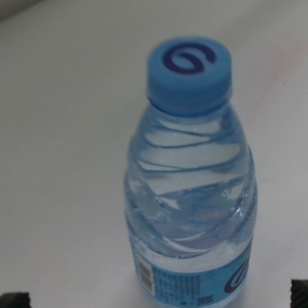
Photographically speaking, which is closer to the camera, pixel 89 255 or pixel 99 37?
pixel 89 255

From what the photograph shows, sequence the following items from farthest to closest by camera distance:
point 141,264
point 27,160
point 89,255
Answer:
point 27,160, point 89,255, point 141,264

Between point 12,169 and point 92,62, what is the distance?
0.118 metres

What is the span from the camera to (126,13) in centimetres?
43.2

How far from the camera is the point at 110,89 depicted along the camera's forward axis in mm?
370

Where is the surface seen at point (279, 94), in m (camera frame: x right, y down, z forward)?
(0.096, -0.046, 0.346)

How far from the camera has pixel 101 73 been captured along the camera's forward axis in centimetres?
38.3

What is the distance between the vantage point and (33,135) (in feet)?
1.146

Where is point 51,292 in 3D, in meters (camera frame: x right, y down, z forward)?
(-0.059, 0.080, 0.271)

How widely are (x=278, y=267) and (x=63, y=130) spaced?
0.603 feet

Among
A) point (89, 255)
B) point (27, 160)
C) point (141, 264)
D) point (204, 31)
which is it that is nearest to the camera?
point (141, 264)

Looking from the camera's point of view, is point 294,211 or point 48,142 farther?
point 48,142

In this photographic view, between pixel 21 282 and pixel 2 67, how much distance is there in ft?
0.659

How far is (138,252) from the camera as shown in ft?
0.738

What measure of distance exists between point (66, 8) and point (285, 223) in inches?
11.63

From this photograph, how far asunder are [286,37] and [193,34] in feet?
0.265

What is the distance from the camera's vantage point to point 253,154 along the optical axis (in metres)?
0.316

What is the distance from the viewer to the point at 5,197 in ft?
1.041

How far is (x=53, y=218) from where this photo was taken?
0.992 ft

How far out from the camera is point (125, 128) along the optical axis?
0.343 m

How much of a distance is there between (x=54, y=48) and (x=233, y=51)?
0.157 meters

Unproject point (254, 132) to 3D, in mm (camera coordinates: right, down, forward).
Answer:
(73, -16, 327)
